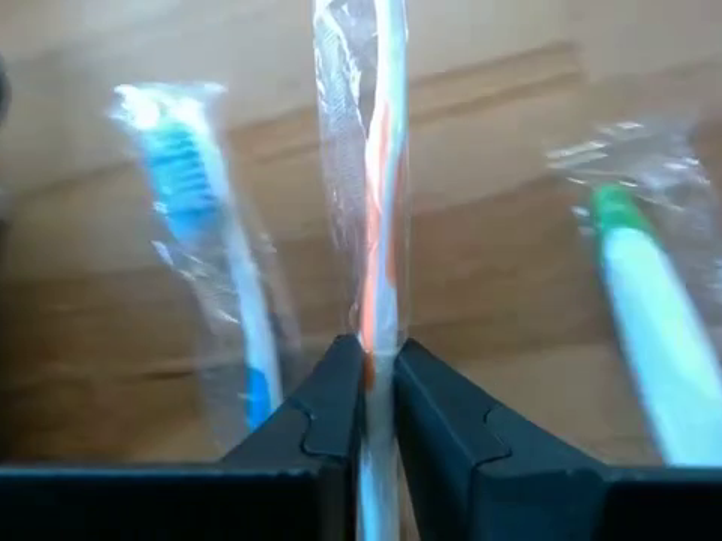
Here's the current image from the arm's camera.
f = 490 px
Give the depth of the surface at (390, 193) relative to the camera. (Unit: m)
0.111 m
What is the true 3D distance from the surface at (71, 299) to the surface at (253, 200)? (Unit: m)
0.055 m
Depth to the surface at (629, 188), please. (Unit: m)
0.107 m
